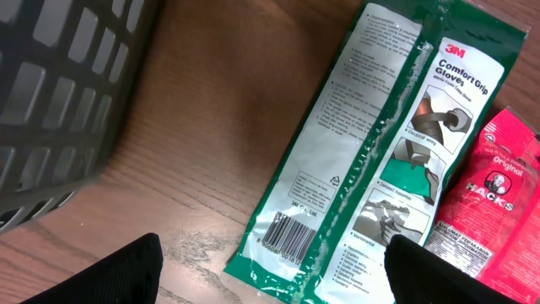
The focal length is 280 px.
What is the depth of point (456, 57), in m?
0.222
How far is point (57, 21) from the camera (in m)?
0.122
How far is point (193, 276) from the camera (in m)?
0.232
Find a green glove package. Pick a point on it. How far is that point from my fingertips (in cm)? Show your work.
Where the fingertips would meet: at (266, 252), depth: about 9.5 cm
Green glove package: at (426, 58), depth: about 22.1 cm
Ahead = object depth - fingertip depth = 22.1 - 9.5 = 12.6 cm
Right of the fingertips: about 12.8 cm
Down from the fingertips: about -11.2 cm
Distance = sqrt(ahead^2 + right^2 + down^2) = sqrt(12.6^2 + 12.8^2 + (-11.2)^2) = 21.2 cm
